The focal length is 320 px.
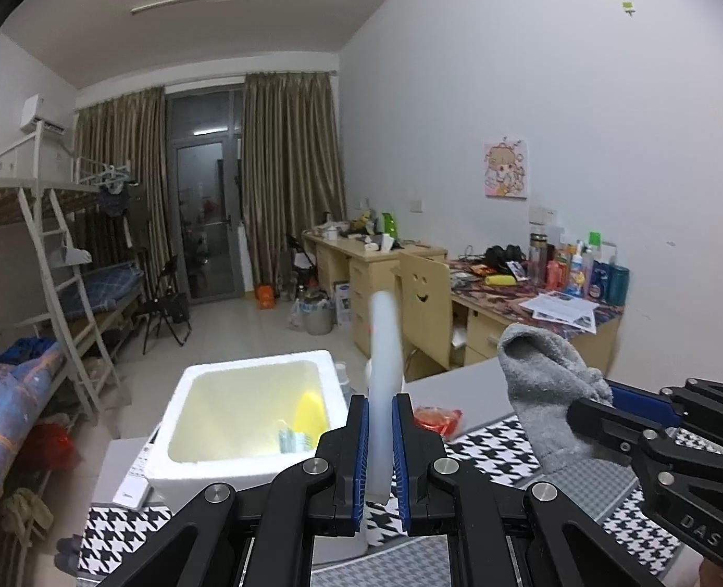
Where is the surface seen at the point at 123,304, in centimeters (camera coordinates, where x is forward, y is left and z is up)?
(235.1, 219.0, -4.9)

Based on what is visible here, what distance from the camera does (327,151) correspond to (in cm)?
355.7

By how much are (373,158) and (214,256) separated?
2145mm

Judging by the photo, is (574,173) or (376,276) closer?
(574,173)

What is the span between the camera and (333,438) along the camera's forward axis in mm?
91

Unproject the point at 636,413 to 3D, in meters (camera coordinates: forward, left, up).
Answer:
(0.114, -0.145, -0.060)

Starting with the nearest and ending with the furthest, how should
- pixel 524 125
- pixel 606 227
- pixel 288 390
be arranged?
pixel 288 390 < pixel 606 227 < pixel 524 125

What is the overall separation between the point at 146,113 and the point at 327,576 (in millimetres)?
4121

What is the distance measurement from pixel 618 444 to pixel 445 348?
1128 millimetres

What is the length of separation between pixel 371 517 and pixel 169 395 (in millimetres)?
1990

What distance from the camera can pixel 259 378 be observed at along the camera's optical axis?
0.337 meters

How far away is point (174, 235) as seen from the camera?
10.708 ft

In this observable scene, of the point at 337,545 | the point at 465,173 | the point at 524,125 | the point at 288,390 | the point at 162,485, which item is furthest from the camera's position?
the point at 465,173

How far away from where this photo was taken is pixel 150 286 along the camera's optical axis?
3104 mm

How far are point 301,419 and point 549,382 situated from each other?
283 millimetres

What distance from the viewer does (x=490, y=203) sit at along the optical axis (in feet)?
5.261

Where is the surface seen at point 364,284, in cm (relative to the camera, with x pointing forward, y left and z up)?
(199.0, -2.1, 5.3)

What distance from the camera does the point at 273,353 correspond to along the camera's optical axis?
7.622 ft

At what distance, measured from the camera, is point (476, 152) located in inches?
63.71

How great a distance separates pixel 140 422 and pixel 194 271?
2.371 metres

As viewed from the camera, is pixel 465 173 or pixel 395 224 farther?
pixel 395 224

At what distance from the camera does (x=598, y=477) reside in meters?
0.287

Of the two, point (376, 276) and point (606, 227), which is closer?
point (606, 227)
